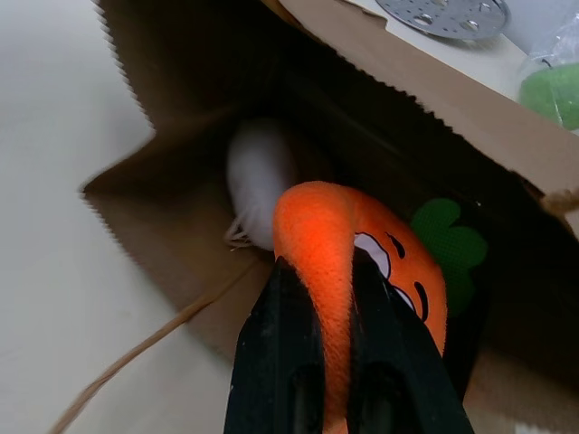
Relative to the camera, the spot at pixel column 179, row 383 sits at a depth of 155 mm.
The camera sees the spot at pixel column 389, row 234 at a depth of 124 mm.
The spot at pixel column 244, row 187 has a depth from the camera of 169 mm.
